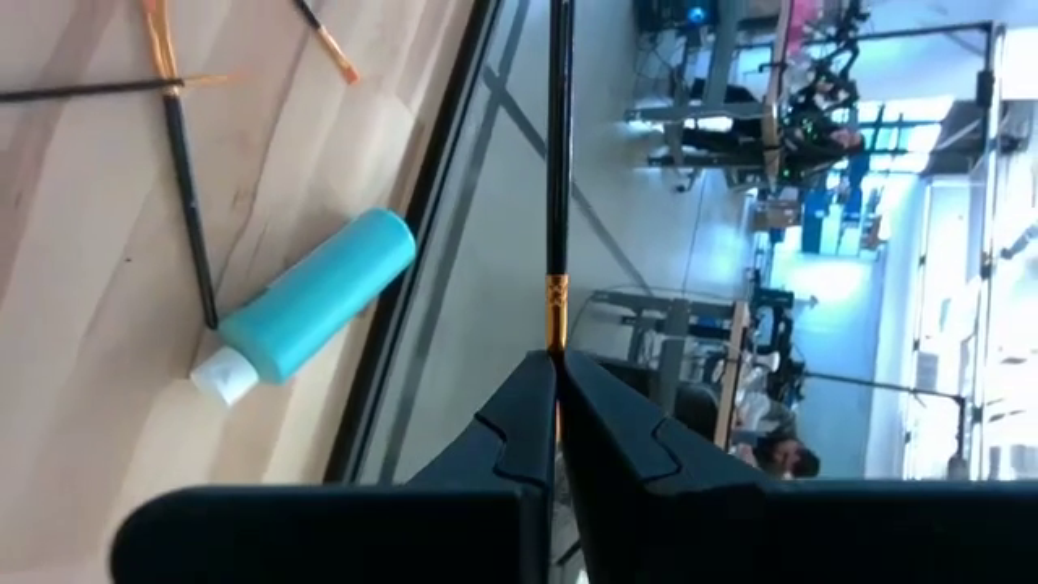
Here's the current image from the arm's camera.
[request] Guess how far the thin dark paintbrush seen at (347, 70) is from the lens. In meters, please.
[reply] 0.369 meters
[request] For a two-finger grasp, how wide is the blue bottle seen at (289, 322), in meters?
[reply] 0.048 meters
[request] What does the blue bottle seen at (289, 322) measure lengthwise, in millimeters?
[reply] 161 millimeters
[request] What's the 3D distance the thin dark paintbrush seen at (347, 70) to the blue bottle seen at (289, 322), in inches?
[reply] 7.3 inches
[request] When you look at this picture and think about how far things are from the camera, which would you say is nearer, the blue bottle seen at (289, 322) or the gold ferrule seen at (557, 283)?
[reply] The gold ferrule
